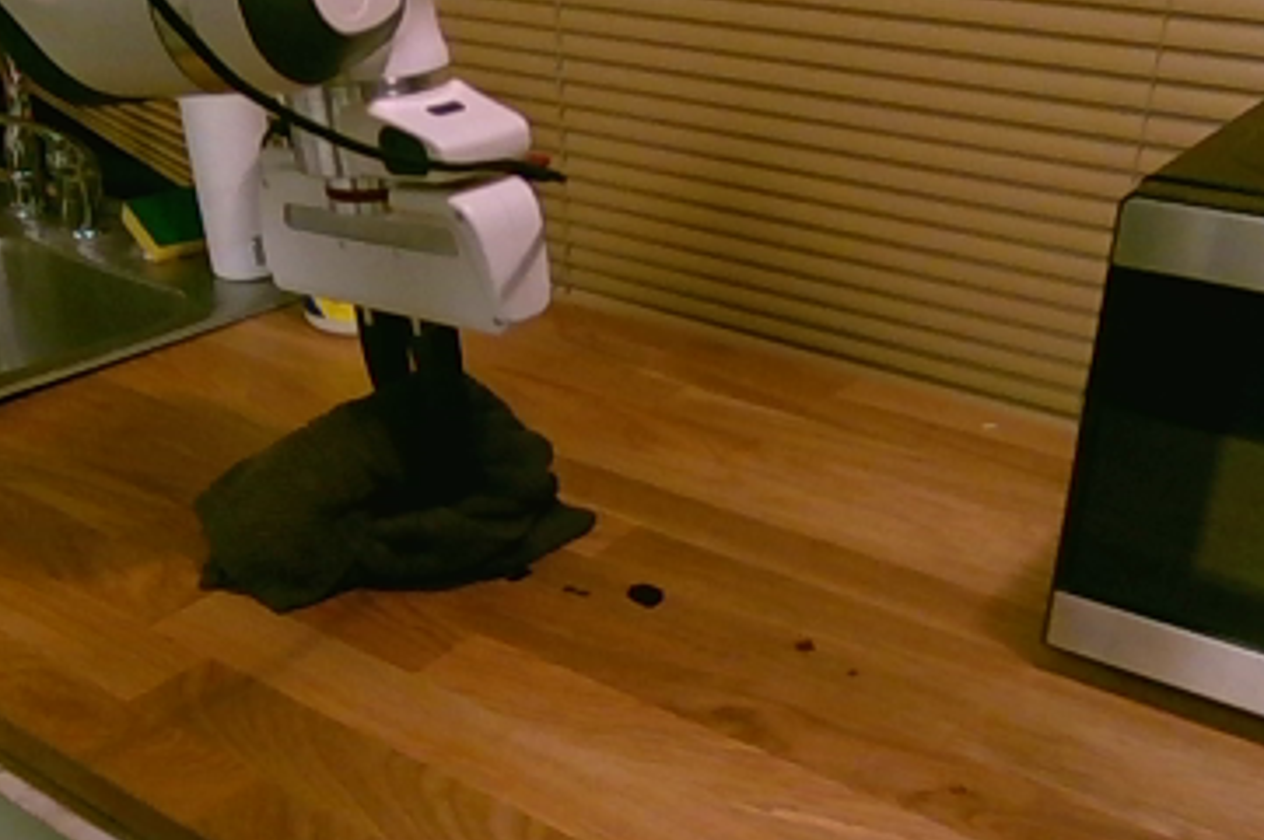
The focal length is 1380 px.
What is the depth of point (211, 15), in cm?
57.1
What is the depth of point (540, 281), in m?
0.694
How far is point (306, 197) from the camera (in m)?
0.754
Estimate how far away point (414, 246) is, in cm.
70.9
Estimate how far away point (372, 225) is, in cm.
72.9
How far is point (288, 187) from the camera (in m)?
0.760
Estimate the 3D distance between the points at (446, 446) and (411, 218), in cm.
13.4
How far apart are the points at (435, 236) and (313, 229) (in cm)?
10.3
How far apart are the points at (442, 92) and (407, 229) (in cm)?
6.9
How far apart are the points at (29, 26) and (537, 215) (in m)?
0.240
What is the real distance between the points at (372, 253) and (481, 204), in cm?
9.7
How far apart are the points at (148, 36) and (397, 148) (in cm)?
12.2
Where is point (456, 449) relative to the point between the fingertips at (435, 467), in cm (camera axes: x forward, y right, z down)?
-1.3, 1.4, -0.9
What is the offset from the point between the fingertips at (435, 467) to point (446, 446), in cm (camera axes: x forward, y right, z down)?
-2.1, 0.9, -1.0
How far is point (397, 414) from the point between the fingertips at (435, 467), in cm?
3.8
